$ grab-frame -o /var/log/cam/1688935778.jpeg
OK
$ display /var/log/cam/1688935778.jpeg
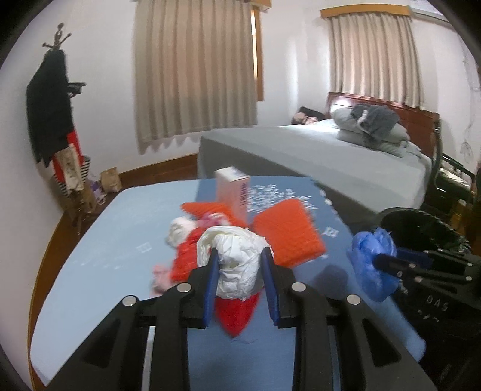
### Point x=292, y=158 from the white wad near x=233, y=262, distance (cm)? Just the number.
85.0

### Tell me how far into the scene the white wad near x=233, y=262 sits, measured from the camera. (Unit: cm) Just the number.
11.3

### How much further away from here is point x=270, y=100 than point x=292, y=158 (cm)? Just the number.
153.0

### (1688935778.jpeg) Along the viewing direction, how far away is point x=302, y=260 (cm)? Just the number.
19.0

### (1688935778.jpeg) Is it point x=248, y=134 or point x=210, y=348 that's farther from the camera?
point x=248, y=134

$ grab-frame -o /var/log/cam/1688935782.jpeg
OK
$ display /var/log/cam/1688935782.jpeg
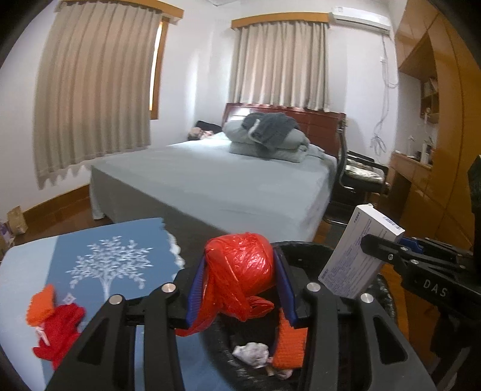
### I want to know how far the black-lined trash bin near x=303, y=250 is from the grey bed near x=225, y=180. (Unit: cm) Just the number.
61.5

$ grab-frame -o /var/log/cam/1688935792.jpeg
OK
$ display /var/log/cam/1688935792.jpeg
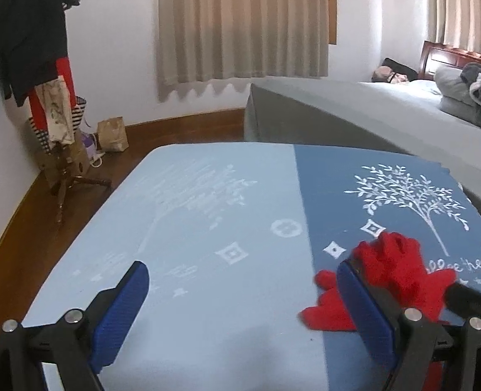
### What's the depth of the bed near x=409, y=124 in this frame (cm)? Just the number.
80.5

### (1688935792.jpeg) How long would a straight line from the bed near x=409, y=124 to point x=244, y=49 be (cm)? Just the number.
149.4

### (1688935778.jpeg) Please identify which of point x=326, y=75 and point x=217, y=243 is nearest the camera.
point x=217, y=243

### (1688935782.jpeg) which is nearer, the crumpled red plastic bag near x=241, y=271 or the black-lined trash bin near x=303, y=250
crumpled red plastic bag

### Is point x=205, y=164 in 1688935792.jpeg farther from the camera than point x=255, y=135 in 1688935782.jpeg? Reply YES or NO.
NO

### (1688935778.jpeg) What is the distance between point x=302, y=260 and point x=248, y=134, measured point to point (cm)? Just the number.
142.8

